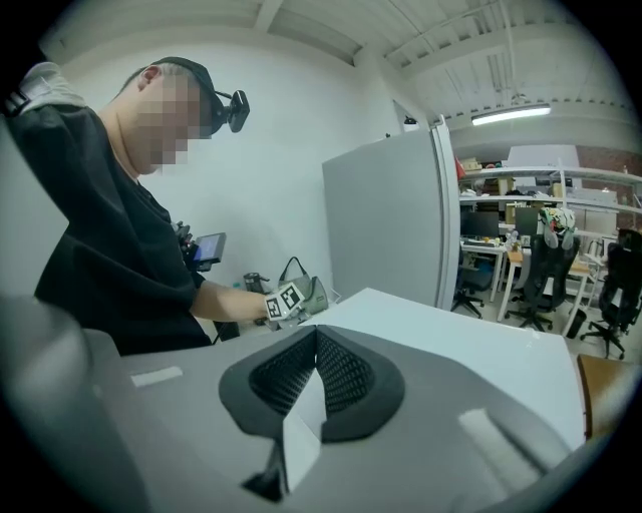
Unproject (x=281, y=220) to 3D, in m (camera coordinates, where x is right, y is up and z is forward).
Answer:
(-0.195, 0.162, 0.731)

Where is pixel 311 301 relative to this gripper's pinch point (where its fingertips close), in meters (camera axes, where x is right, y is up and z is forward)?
(-0.037, -0.169, 0.588)

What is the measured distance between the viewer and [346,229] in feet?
2.150

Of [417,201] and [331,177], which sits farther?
[331,177]

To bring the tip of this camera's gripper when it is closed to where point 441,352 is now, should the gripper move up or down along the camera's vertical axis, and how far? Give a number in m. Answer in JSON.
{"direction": "down", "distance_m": 0.087}

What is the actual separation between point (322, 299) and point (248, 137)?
2.823ft

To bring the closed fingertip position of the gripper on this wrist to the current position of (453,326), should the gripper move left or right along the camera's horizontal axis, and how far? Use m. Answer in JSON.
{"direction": "right", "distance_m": 0.234}

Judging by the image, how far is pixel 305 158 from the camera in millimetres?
753

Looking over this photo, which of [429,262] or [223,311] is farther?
[429,262]

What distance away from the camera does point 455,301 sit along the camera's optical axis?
1480mm

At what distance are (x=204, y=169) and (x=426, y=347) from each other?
35.10 inches

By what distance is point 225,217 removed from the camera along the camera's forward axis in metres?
0.594

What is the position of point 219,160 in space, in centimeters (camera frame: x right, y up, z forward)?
(-44.9, 41.1, 54.0)

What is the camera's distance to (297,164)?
73.5 centimetres

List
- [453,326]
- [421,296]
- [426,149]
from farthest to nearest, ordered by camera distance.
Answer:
[421,296], [426,149], [453,326]

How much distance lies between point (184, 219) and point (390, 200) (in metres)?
0.811

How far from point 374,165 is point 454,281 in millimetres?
476

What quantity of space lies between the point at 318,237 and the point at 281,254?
0.232 metres

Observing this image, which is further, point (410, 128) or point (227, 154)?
point (227, 154)

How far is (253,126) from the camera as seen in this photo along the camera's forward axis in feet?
1.917

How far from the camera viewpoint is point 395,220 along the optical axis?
492mm

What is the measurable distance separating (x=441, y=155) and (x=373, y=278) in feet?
1.626

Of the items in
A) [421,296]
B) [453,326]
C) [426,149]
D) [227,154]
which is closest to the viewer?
[453,326]

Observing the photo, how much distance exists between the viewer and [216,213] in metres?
0.570

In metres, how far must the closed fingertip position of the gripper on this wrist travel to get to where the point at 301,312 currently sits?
0.309

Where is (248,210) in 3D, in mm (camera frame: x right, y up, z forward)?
(-330, 195, 643)

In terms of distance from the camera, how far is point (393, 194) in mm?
473
